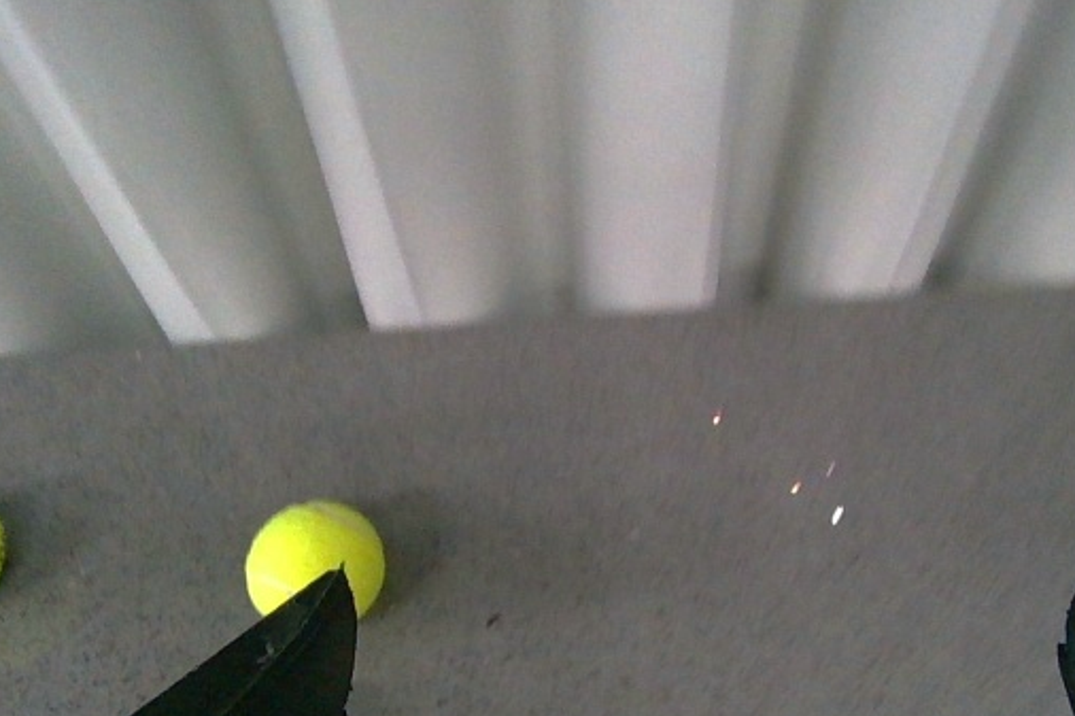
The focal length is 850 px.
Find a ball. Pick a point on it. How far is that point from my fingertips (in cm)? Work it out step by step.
Where the fingertips would meet: at (694, 601), depth ≈ 10.0 cm
Ball: at (313, 538), depth ≈ 43.8 cm
Ahead = object depth - fingertip depth = 43.8 - 10.0 = 33.8 cm
Right of the fingertips ≈ -17.1 cm
Down from the fingertips ≈ 4.3 cm
Total distance = √(ahead² + right² + down²) = √(33.8² + (-17.1)² + 4.3²) = 38.1 cm
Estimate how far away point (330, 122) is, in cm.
46.2
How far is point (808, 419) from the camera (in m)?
0.585
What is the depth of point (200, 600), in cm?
47.8
